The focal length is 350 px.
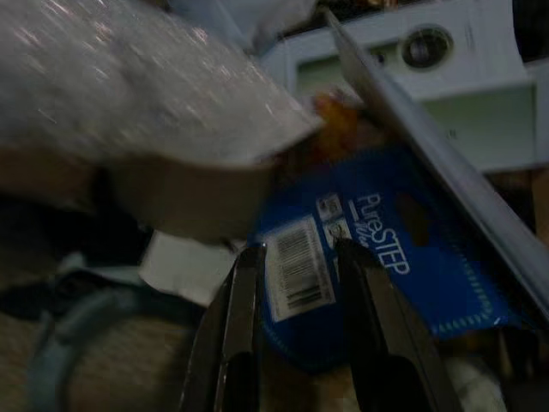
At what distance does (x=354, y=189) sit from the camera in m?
0.134

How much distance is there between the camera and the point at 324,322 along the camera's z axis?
0.113 meters

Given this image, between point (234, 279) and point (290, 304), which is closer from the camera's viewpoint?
point (234, 279)

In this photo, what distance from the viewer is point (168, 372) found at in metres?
0.140

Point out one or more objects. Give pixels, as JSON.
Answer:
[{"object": "blue PureSTEP package", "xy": [377, 249]}, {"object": "grey strip", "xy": [446, 162]}]

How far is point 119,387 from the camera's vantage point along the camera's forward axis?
138 millimetres

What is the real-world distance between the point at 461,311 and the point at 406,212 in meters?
0.037

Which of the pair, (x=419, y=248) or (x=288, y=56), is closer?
(x=419, y=248)

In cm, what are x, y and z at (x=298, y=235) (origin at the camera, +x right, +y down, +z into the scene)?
(0.9, 1.3, 13.3)

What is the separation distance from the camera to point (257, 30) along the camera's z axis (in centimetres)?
19.8

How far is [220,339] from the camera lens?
0.073 m

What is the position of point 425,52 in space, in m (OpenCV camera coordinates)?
(0.083, -0.081, 0.189)

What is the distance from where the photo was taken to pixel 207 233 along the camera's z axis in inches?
5.54

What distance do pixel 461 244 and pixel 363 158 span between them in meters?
0.049

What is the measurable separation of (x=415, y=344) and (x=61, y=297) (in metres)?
0.144

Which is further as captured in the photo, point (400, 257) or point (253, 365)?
point (400, 257)

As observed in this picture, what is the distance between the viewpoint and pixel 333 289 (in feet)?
0.386
